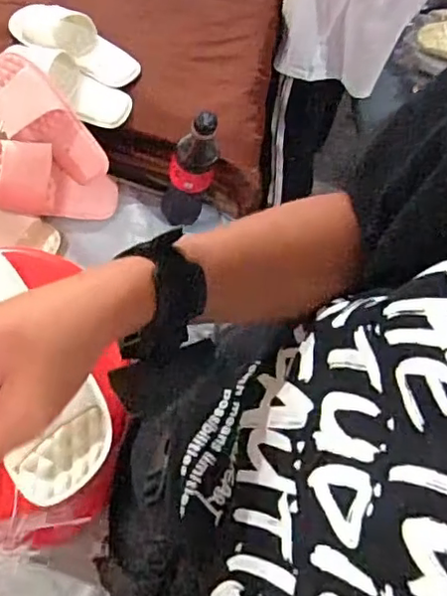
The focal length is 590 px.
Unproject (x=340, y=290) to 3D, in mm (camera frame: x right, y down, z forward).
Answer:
(77, -10, 436)

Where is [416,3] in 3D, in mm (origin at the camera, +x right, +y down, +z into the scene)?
(330, -503, 985)

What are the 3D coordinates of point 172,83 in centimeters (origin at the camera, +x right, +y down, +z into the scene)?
(-7.9, -34.3, 89.6)

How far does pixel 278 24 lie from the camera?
1005 mm

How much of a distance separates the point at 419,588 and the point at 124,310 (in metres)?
0.17

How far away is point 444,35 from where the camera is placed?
4.464 feet

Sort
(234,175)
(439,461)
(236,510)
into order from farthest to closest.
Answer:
(234,175) → (236,510) → (439,461)

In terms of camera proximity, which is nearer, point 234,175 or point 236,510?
point 236,510

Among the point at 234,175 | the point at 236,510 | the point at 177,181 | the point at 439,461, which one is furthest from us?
the point at 234,175

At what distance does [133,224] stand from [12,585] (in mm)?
481

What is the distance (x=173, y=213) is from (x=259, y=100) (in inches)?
9.15

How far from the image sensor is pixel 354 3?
0.93 metres

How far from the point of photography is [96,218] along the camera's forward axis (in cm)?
89.3

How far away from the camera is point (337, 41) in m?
1.07

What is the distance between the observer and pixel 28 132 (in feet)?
2.71

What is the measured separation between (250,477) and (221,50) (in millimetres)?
750

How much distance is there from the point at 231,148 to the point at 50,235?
31.6 cm

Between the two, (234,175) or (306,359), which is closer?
(306,359)

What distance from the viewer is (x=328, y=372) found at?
380 millimetres

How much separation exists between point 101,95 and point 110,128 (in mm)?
57

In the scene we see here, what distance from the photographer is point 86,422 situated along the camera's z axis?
1.757ft

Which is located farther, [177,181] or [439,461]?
[177,181]

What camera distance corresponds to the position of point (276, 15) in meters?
1.01
